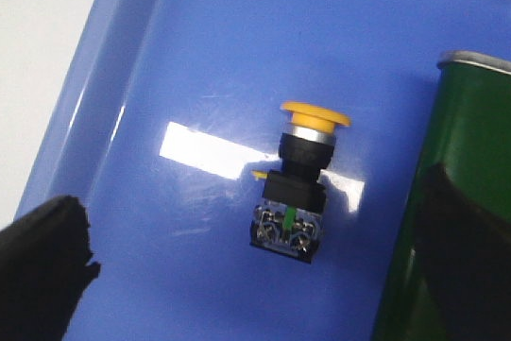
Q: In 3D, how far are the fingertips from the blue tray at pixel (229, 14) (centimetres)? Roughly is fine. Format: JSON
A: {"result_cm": 19}
